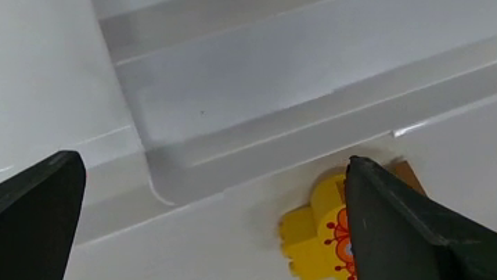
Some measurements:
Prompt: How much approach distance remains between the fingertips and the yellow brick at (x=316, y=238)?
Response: about 2.3 in

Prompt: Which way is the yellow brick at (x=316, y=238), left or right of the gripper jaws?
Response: right

